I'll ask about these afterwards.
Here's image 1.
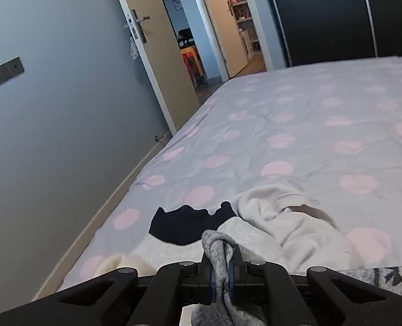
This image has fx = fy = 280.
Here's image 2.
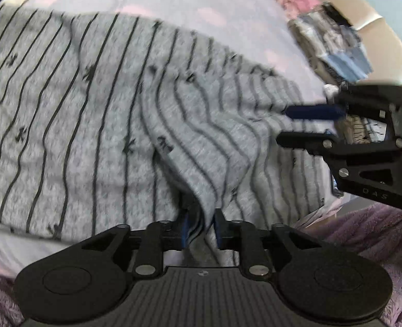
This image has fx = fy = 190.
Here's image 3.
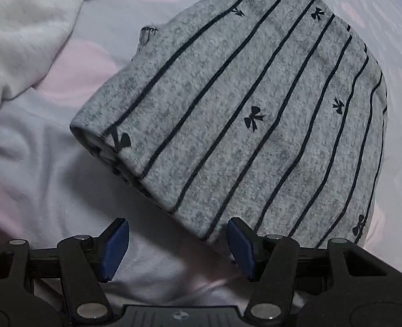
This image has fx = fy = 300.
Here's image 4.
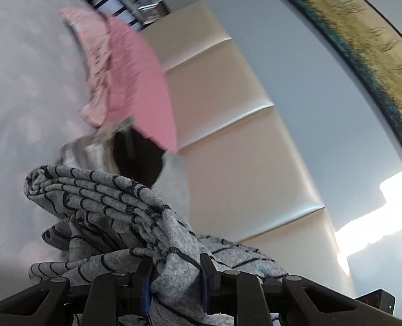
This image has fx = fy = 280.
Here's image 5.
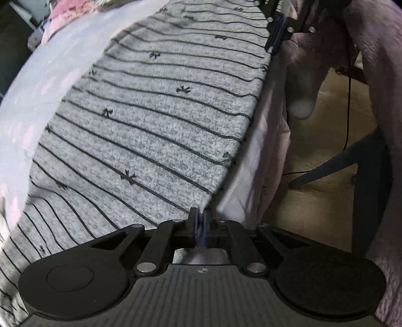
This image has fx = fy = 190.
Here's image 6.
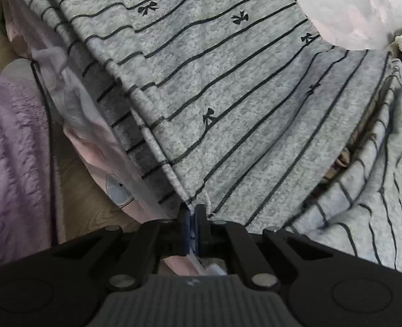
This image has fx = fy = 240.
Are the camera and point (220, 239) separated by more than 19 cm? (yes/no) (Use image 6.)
No.

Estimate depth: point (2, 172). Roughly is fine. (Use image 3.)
Around 15 cm.

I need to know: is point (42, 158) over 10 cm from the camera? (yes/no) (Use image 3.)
Yes.

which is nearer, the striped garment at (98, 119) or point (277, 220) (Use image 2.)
The striped garment at (98, 119).

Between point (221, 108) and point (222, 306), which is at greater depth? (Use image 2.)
Point (221, 108).

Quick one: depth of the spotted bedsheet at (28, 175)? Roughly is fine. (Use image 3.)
Around 16 cm.

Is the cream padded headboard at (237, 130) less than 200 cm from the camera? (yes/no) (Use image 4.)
Yes.

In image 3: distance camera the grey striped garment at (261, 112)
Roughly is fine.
Around 19 cm.

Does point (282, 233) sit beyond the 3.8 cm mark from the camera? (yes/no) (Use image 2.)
Yes.

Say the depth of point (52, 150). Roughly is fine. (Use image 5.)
Around 23 cm.

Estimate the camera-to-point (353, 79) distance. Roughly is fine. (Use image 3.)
Around 25 cm.

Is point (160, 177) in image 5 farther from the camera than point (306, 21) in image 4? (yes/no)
No.

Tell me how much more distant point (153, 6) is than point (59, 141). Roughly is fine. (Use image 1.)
Around 55 cm.

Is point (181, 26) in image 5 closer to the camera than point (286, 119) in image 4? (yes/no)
Yes.

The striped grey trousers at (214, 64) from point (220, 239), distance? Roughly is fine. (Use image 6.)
Around 16 cm.

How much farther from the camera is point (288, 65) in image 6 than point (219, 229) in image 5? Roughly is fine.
12 cm.

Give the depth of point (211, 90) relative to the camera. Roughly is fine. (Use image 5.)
Around 20 cm.

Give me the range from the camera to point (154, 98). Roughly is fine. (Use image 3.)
Around 16 cm.

